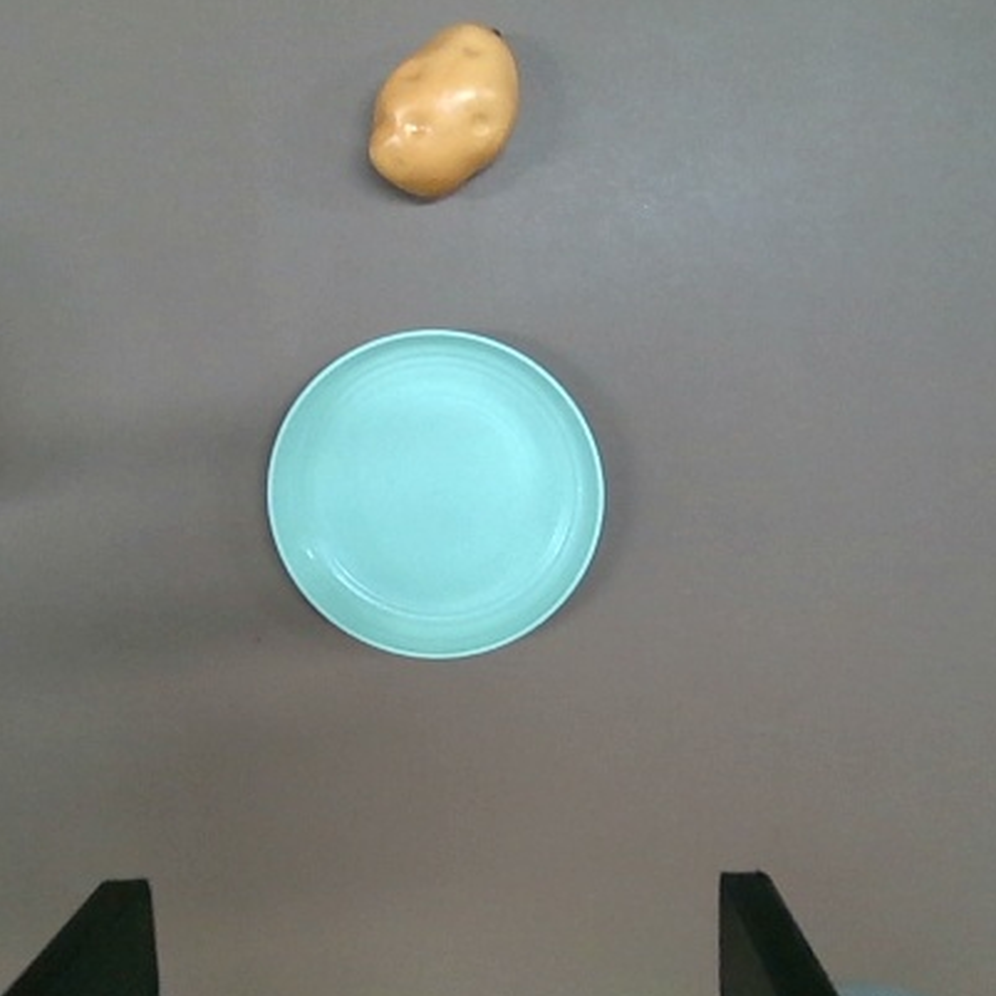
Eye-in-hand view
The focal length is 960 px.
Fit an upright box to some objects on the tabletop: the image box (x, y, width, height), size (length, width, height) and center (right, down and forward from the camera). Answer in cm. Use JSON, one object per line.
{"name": "turquoise plate", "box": [268, 330, 337, 329], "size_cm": [19.3, 19.3, 1.8], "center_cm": [-3.7, 0.0, 57.9]}

